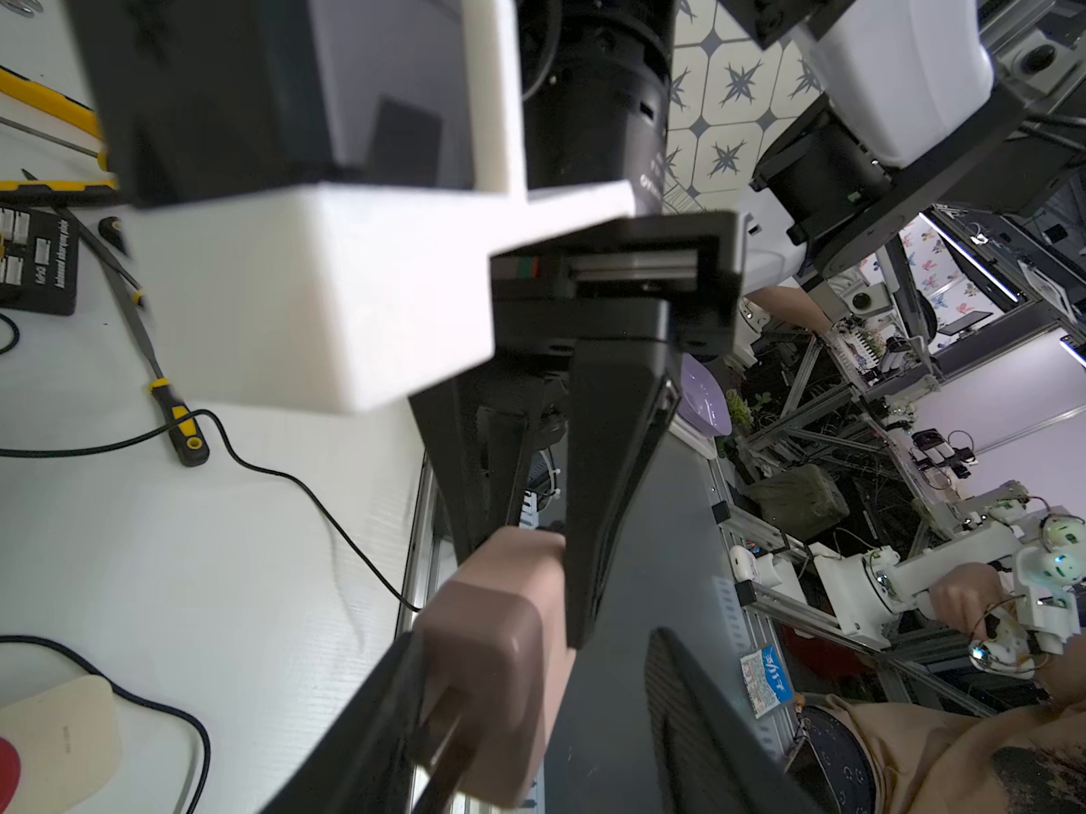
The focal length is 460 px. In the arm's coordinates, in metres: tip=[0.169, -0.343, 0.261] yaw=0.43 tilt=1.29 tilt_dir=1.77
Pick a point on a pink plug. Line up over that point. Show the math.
Pink plug: pixel (492, 656)
Spot straight below the gripper: (537, 655)
Gap right in the image: about -0.012 m
Gap up in the image: about -0.002 m
Image right, in the arm's axes = (cos(yaw), sin(yaw)) = (cos(0.43), sin(0.43)) = (0.909, 0.417)
Image up, in the arm's axes = (-sin(yaw), cos(yaw)) = (-0.417, 0.909)
Move = gap right * image right + gap up * image up = -0.012 * (0.909, 0.417) + (-0.002) * (-0.417, 0.909) = (-0.010, -0.007) m
Target = tip + move = (0.169, -0.343) + (-0.010, -0.007) = (0.159, -0.350) m
Distance to move = sqrt((-0.010)^2 + (-0.007)^2) = 0.012 m
Lined up before the move (within 0.02 m)? 0.012 < 0.02, so yes
